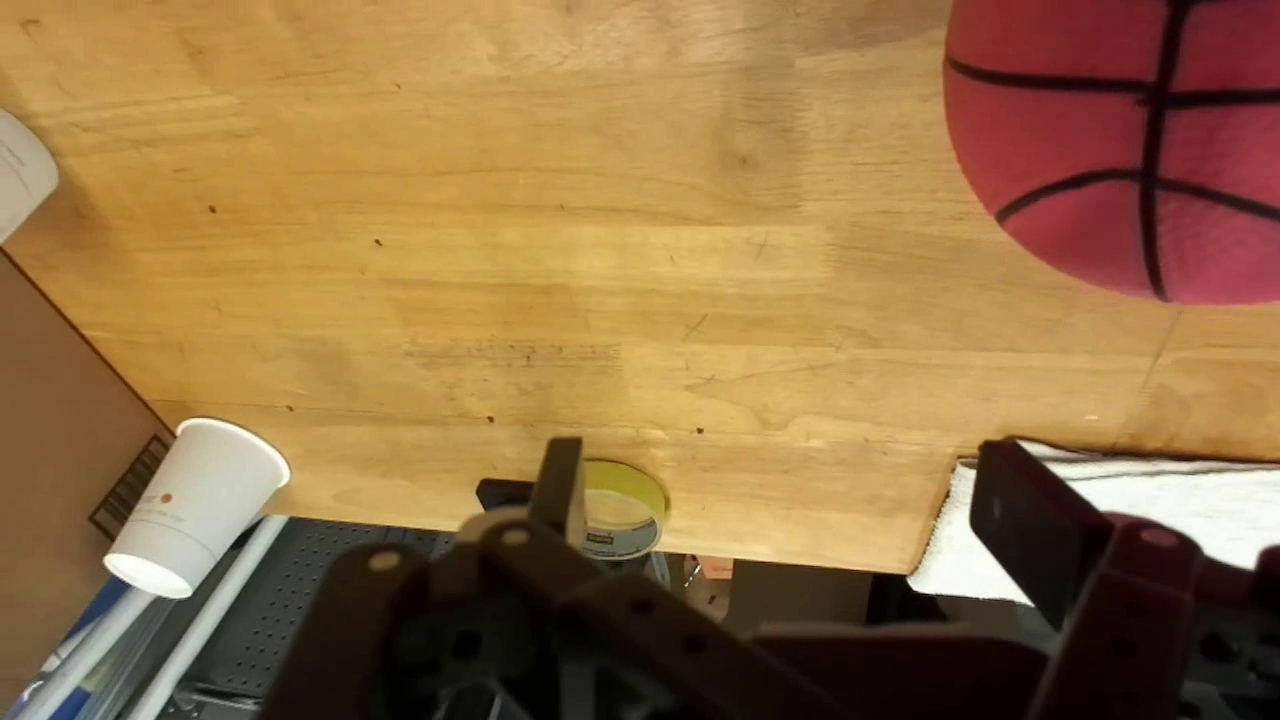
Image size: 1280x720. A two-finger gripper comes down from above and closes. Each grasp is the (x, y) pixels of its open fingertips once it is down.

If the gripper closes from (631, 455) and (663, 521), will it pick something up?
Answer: No

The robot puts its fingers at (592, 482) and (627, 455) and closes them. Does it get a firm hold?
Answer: Yes

